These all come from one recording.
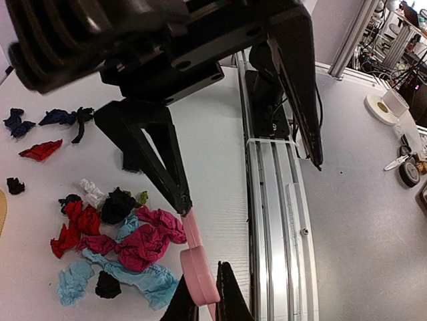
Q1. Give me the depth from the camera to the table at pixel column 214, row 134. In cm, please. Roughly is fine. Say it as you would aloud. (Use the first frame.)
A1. forty-two centimetres

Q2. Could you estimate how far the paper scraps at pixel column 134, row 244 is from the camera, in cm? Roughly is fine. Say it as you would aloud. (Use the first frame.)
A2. twenty-seven centimetres

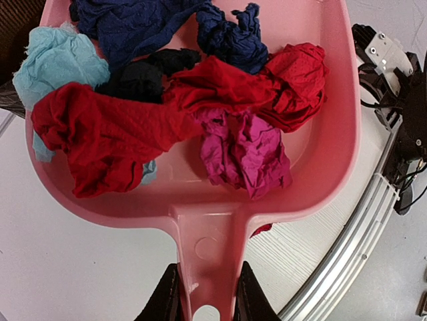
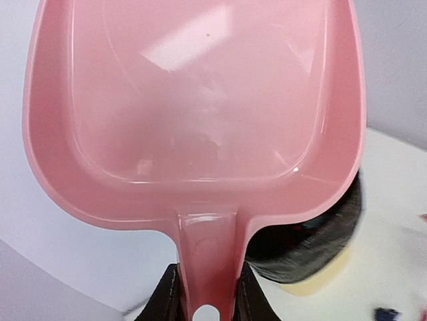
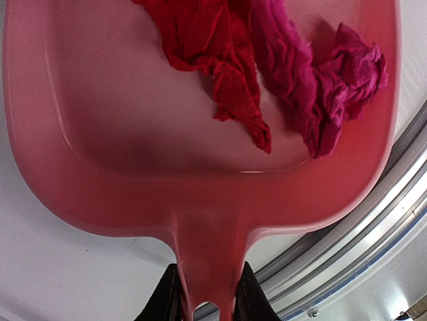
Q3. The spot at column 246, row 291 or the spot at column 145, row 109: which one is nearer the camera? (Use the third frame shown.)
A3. the spot at column 246, row 291

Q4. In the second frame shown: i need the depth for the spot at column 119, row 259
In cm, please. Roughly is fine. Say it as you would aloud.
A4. thirty-six centimetres

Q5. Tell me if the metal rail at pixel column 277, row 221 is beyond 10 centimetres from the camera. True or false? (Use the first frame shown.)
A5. true

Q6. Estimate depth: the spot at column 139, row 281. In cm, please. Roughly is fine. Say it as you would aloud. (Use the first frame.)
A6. twenty-three centimetres

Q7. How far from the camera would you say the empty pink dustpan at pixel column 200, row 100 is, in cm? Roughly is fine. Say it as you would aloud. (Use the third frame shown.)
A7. nine centimetres

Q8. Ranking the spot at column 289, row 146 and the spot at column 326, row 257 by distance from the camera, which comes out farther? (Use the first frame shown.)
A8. the spot at column 289, row 146

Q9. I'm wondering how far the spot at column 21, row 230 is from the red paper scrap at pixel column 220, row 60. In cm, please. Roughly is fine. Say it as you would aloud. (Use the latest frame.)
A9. sixteen centimetres

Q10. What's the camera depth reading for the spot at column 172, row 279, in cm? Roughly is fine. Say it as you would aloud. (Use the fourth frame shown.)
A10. six centimetres

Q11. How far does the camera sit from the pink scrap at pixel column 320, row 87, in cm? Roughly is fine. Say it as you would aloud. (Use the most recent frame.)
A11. seven centimetres

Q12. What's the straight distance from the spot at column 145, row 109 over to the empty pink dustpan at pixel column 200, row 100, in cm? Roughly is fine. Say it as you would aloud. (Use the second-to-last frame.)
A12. two centimetres

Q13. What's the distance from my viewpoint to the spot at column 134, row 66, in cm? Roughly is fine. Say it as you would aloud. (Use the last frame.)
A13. seven centimetres

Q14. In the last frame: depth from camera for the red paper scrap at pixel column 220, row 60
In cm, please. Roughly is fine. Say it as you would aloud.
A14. seven centimetres

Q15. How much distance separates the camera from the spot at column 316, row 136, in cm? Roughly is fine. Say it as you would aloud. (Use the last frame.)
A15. seven centimetres

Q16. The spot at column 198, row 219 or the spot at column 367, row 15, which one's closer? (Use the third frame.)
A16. the spot at column 198, row 219

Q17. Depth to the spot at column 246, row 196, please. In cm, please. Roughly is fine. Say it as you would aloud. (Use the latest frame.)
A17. eight centimetres

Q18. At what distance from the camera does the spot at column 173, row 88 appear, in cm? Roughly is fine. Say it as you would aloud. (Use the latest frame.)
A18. eight centimetres

